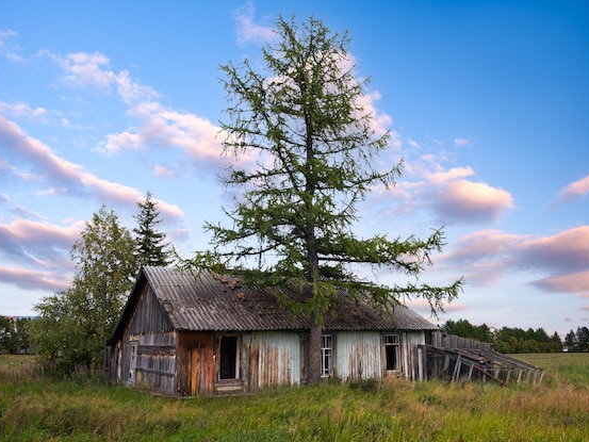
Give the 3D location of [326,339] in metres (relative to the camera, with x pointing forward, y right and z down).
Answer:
(23.08, 1.46, 5.40)

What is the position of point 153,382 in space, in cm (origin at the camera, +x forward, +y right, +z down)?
(2091, -585, 673)

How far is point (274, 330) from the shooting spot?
21.0 m

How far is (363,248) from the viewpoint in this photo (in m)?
19.3

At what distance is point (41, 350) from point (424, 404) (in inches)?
926

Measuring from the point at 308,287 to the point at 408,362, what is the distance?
6628 mm

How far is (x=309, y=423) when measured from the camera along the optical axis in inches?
415

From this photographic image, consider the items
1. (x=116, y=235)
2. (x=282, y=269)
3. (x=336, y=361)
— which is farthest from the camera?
(x=116, y=235)

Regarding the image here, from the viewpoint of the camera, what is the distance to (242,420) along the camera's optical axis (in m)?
11.8

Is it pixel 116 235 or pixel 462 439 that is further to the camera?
pixel 116 235

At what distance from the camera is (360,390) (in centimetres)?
1741

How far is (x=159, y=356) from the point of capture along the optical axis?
2082 cm

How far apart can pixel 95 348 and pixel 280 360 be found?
14293mm

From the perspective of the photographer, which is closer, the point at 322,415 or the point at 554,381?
the point at 322,415

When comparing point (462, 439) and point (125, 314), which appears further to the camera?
point (125, 314)

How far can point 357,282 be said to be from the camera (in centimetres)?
2080

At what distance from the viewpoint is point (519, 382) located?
70.2ft

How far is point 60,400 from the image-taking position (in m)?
12.3

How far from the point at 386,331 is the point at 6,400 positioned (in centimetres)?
1755

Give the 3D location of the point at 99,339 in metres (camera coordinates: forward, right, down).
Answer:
(30.37, -11.79, 7.15)

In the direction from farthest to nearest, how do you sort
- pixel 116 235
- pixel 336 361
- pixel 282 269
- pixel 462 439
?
pixel 116 235, pixel 336 361, pixel 282 269, pixel 462 439

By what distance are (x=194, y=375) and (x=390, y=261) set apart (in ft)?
28.9

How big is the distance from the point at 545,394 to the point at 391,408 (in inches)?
232
